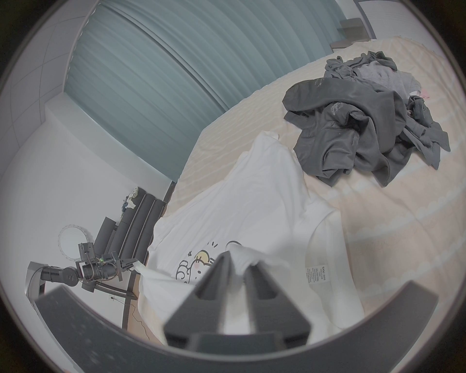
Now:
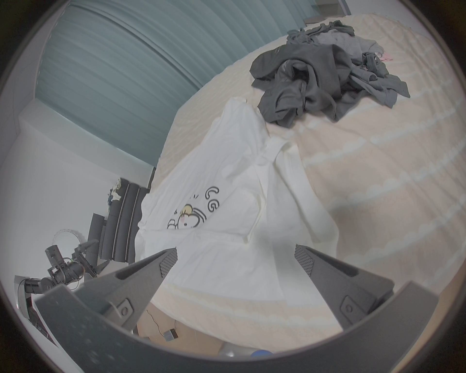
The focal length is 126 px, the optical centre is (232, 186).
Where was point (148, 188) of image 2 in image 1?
[164, 202]
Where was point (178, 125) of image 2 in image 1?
[201, 148]
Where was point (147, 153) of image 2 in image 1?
[167, 166]
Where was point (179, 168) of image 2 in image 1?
[198, 202]
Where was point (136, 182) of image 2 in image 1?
[153, 194]
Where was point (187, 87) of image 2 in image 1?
[212, 107]
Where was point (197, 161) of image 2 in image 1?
[218, 200]
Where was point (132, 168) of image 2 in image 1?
[151, 179]
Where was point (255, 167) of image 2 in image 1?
[289, 233]
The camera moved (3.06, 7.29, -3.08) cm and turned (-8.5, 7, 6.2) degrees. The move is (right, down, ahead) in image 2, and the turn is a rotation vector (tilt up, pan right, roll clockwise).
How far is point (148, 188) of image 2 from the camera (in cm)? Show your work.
Match in image 1: (164, 202)
Lens distortion: too large to triangulate
Depth by eye ≈ 190.1 cm
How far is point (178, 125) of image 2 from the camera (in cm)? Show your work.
Match in image 1: (201, 148)
Lens distortion: too large to triangulate
Depth by eye ≈ 77.2 cm
